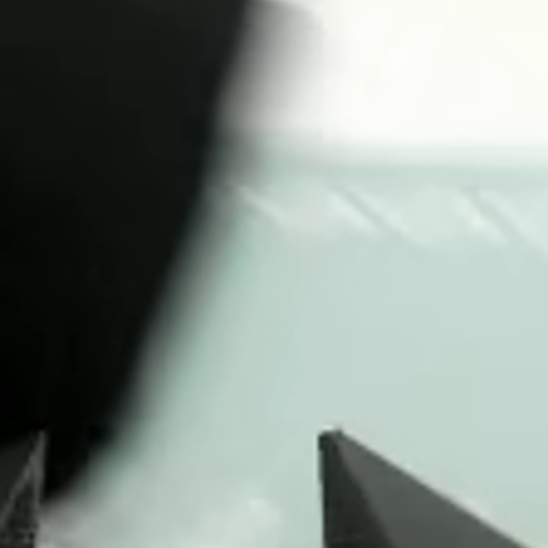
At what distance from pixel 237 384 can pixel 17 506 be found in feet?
0.603

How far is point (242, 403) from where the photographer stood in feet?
1.147

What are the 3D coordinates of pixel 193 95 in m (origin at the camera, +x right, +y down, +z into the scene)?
(-0.024, -0.053, 0.334)

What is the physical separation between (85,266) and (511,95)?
0.137 m

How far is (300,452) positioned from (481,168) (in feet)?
0.336

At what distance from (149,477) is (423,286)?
11.0 centimetres

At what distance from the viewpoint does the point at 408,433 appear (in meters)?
0.338

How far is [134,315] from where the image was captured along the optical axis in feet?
1.152

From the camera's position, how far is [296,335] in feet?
1.117

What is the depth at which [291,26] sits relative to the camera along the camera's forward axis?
0.324m

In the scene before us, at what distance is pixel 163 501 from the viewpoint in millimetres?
364

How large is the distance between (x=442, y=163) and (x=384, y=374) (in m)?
0.065

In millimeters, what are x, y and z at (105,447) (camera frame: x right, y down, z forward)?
(-55, 57, 365)

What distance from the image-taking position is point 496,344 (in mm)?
326

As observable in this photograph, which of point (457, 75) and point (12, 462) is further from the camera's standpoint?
point (457, 75)

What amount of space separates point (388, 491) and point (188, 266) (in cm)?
18.5

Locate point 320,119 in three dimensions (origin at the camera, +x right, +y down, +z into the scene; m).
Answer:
(0.013, -0.045, 0.326)

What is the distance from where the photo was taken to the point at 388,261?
0.329 m

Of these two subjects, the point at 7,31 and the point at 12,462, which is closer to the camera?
the point at 12,462

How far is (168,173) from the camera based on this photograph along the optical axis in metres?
0.339

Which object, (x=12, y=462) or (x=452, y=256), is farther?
(x=452, y=256)
